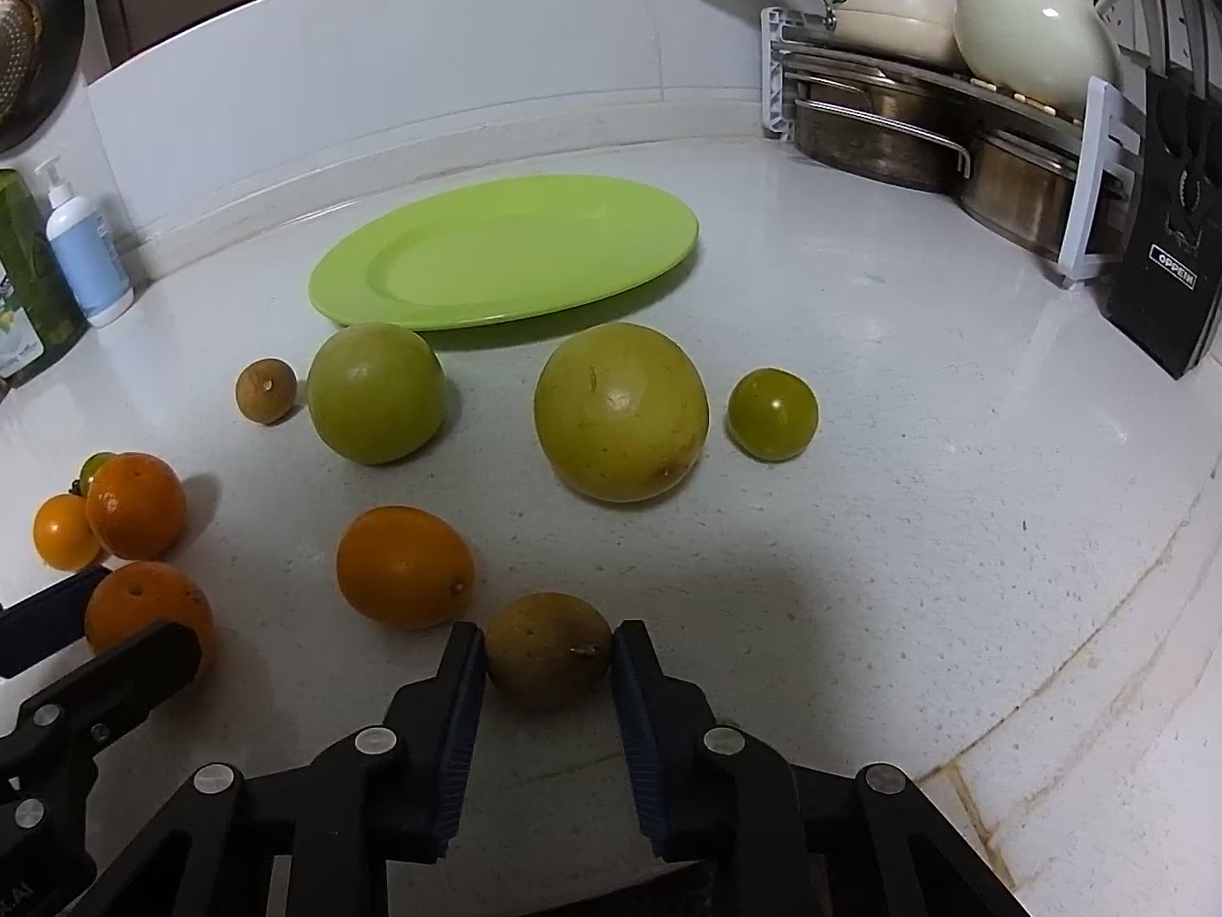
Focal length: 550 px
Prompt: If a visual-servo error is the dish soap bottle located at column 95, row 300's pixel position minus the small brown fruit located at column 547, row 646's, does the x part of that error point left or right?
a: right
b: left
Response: b: left

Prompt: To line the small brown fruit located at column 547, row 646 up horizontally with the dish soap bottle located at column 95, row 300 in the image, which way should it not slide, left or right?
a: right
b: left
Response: a: right

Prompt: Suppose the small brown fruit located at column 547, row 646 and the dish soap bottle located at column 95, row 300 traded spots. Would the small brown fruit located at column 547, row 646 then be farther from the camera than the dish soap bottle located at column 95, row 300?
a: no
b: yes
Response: b: yes

